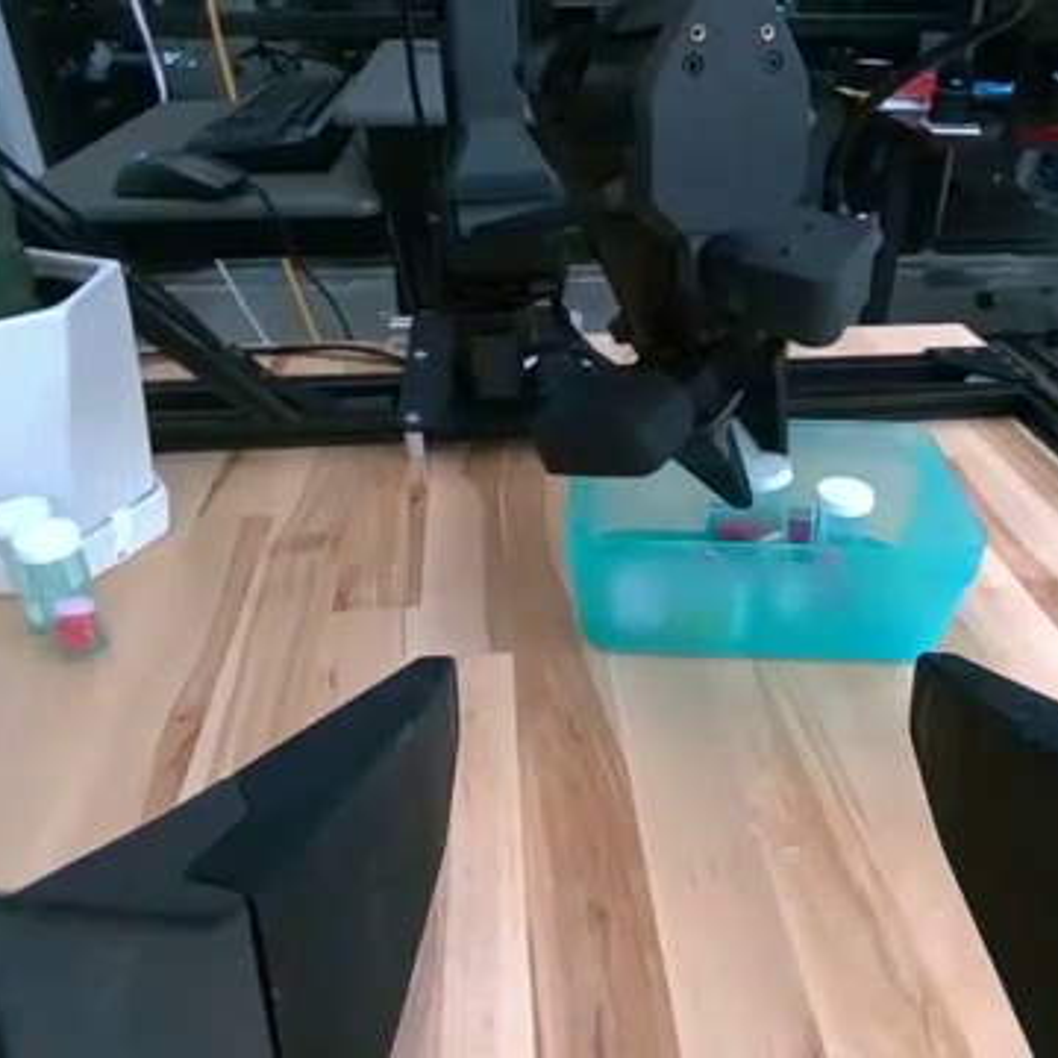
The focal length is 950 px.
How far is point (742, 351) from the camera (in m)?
0.371
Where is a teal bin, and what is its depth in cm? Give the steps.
Position in the image: (844, 598)
Endpoints: (568, 540), (985, 540)
Span in pixels = 985 − 568 = 417 px
Real span ≈ 17.7 cm
Distance = focal length × real span ÷ span in pixels = 950 × 17.7 ÷ 417 = 40.3 cm
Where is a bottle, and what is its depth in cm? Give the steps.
Position in the image: (48, 545)
Endpoints: (40, 521), (86, 657)
Span in pixels = √((86 − 40)² + (657 − 521)²) = 144 px
Real span ≈ 6.5 cm
Distance = focal length × real span ÷ span in pixels = 950 × 6.5 ÷ 144 = 42.9 cm
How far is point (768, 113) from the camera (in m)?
0.295
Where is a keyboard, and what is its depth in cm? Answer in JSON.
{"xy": [277, 133], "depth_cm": 99.3}
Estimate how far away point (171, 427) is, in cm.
58.7
